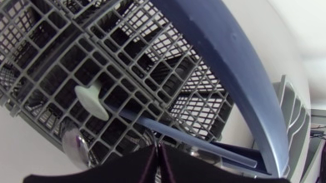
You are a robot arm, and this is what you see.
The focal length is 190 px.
A string stretched from the point at column 275, row 113 to the metal spoon near column 73, row 145 would measure 11.6 centimetres.
When the point at column 250, row 121 and the metal spoon near column 73, row 145 are compared by distance to the camera, the closer is the point at column 250, row 121.
Along the camera's viewing axis, the point at column 96, row 110 is 12.5 centimetres out.
The distance between the lens and the point at column 230, row 104 is 19.2 centimetres.
The point at column 250, row 121 and the point at column 42, row 173 sit about 25.4 centimetres from each other.
Looking at the point at column 76, row 151 and the point at column 42, row 173, the one further back is the point at column 42, row 173.
